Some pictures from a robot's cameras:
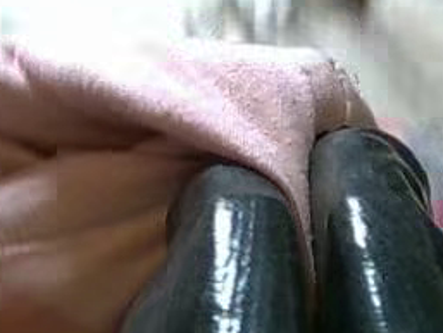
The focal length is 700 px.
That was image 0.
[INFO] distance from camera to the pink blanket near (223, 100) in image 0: 9.0 centimeters
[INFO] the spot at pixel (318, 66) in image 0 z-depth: 9.6 centimeters
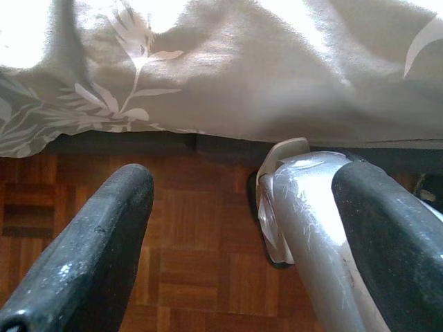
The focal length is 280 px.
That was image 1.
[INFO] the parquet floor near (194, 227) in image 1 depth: 66.8 centimeters
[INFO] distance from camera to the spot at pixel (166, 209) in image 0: 9.1 centimeters
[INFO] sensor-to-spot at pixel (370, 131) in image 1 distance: 24.5 centimeters
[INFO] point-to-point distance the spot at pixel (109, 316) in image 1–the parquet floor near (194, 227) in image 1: 61.6 centimeters
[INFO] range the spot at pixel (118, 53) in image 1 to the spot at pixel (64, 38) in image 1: 3.4 centimeters
